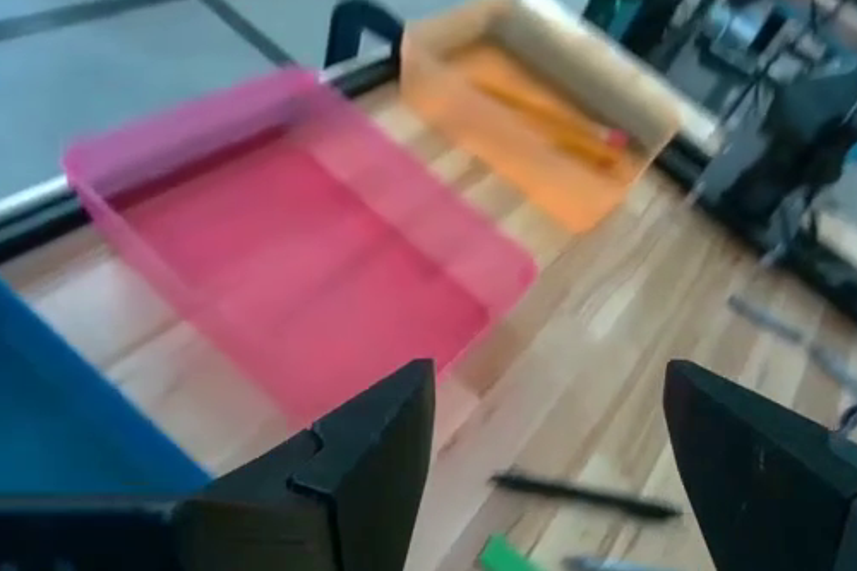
Sweeping across the image from its right edge, which of the black pen @ (645,508) or the green eraser @ (499,559) would the gripper draw level with first? Answer in JSON.
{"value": "the black pen"}
Switching this landscape shot to portrait by rotating it 90 degrees to the right, is the black pen @ (645,508) above or below the green eraser @ (499,559)? Answer in JSON.
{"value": "below"}
